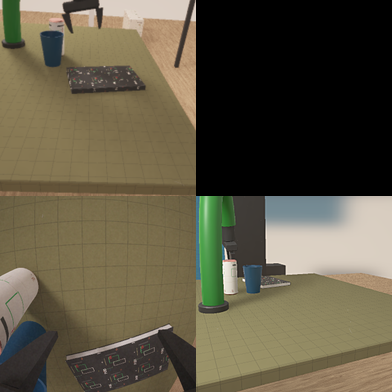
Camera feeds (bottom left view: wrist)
[INFO] tool-frame up/down offset to the book at (120, 362) (inches): 5.4 down
[INFO] the book at (120, 362) forward distance from tips along the gripper's pointing direction (inches): 4.3
[INFO] side shift to align with the book at (120, 362) (inches): 1.1 to the right
